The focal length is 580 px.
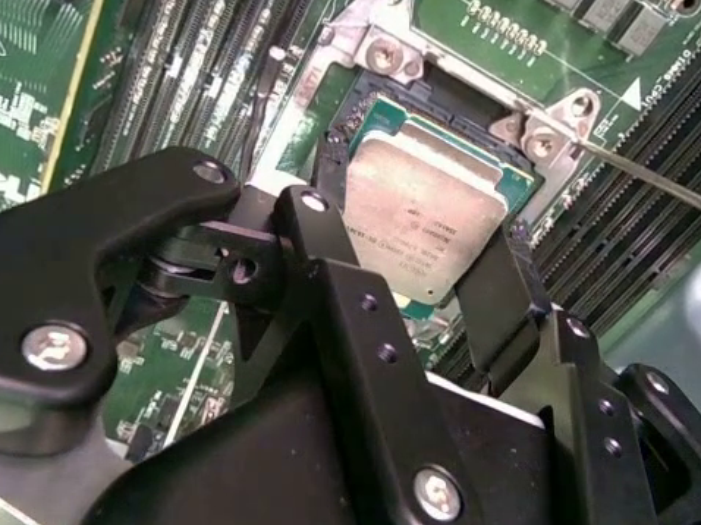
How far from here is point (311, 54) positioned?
139 mm

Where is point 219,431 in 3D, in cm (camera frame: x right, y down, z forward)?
(-1.5, 1.9, 6.8)

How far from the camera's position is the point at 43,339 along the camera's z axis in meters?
0.064

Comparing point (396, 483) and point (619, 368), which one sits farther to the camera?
point (619, 368)

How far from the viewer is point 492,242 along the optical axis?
0.496 feet

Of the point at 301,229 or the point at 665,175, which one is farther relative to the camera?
the point at 665,175

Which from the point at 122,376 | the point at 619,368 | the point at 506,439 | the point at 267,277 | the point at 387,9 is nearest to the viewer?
the point at 506,439

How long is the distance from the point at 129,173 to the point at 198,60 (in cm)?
5.5

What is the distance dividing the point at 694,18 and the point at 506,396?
0.325 ft

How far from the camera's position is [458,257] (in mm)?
154

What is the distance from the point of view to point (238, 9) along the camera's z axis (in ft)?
0.437

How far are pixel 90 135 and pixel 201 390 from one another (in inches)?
4.08

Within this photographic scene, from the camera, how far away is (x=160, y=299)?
0.340 feet

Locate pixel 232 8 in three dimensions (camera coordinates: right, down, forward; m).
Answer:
(-0.028, -0.059, 0.133)

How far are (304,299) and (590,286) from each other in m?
0.113

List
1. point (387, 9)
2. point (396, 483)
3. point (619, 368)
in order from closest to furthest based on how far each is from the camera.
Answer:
point (396, 483)
point (387, 9)
point (619, 368)

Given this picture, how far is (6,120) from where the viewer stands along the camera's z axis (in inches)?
6.05

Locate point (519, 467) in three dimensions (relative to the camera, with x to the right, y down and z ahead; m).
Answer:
(0.024, 0.029, 0.084)

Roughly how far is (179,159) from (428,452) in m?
0.070

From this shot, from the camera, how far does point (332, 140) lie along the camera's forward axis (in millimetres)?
140

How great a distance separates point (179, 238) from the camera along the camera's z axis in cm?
10.0

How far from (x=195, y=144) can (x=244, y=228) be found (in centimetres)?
5.6

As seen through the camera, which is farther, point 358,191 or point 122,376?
point 122,376
